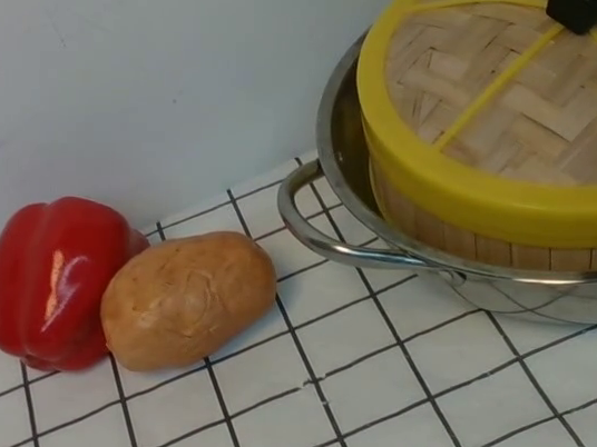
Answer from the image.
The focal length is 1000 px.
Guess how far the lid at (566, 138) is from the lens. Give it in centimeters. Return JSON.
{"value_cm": 44.7}
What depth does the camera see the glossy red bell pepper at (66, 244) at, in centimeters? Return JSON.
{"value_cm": 50.5}
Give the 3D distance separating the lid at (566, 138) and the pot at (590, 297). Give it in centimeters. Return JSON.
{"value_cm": 7.2}
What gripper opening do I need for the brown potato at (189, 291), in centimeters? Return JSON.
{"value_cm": 6.1}
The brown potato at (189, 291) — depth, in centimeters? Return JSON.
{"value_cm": 48.7}
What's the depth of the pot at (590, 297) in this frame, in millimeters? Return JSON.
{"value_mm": 444}
